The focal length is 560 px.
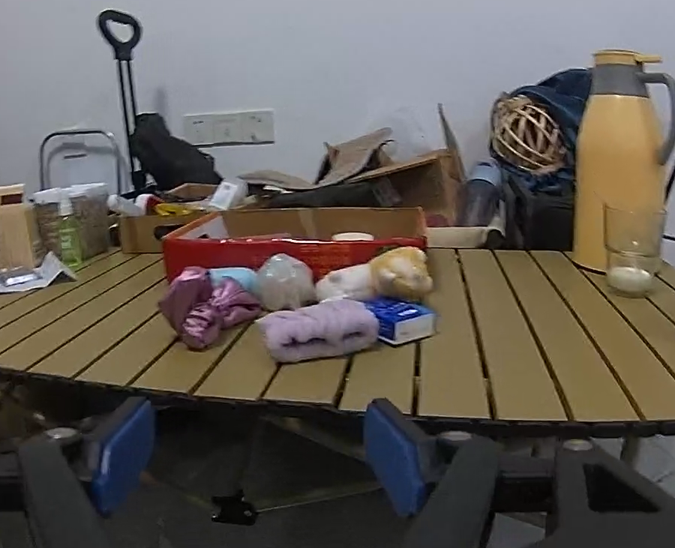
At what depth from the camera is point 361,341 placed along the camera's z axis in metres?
0.500

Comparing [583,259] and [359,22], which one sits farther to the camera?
[359,22]

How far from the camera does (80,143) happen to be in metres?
1.523

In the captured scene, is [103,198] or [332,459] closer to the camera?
[332,459]

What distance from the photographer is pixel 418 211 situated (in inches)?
32.12

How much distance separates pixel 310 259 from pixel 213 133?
3.097 ft

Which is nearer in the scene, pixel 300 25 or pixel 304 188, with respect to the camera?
pixel 304 188

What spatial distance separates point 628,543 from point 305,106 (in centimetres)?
144.1

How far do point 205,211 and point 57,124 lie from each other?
0.945 m

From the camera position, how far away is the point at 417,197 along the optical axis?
1.056 m

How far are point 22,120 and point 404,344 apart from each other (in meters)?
1.554

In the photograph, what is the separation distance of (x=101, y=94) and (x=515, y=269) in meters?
1.285

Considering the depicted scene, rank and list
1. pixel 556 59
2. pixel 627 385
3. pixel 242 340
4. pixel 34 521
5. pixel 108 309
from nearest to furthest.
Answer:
1. pixel 34 521
2. pixel 627 385
3. pixel 242 340
4. pixel 108 309
5. pixel 556 59

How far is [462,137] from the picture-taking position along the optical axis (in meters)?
1.379

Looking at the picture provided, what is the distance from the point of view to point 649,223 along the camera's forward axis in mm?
605

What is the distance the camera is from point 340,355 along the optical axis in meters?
0.498

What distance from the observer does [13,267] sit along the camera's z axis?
0.849 metres

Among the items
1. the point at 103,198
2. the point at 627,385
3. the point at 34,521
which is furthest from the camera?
the point at 103,198

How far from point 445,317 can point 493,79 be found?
37.78 inches

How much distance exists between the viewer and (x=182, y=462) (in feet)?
1.891

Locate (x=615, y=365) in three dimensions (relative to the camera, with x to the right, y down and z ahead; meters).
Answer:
(0.251, 0.079, 0.452)

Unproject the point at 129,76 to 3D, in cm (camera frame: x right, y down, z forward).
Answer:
(-49.6, -48.8, 123.6)

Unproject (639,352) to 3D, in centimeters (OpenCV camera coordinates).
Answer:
(28.8, 7.2, 47.1)
